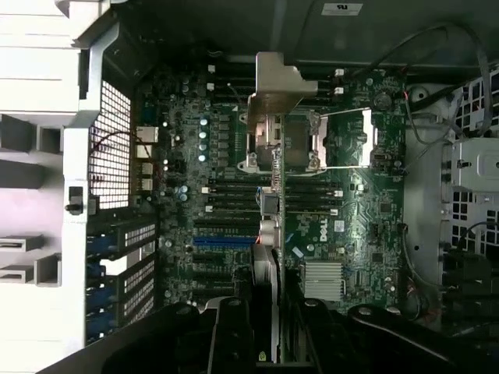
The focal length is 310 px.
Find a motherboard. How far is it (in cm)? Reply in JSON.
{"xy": [198, 171], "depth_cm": 35.1}
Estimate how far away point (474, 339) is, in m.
0.284
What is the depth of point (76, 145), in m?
0.206
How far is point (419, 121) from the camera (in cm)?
36.1
